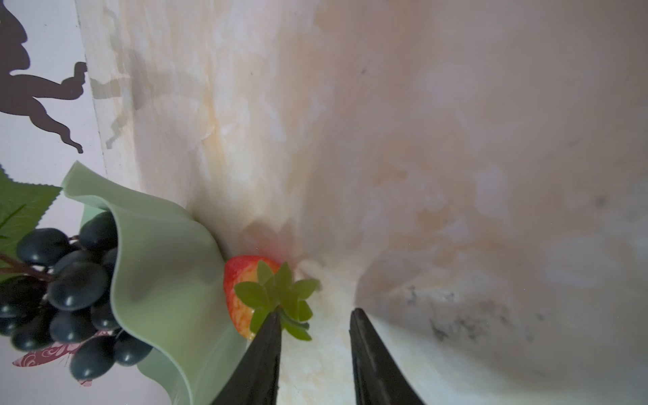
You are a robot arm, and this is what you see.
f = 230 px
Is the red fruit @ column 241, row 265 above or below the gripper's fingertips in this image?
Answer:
Above
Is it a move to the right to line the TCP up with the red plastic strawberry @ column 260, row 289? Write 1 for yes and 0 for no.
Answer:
0
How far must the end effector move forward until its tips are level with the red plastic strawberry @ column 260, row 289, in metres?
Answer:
About 0.016 m
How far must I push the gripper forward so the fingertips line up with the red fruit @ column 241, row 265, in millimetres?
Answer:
About 31 mm
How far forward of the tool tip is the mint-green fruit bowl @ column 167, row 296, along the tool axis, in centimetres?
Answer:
About 2.1 cm
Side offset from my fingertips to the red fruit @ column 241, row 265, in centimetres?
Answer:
Left 3.8 cm
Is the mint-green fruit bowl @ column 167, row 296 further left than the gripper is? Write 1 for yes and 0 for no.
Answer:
1
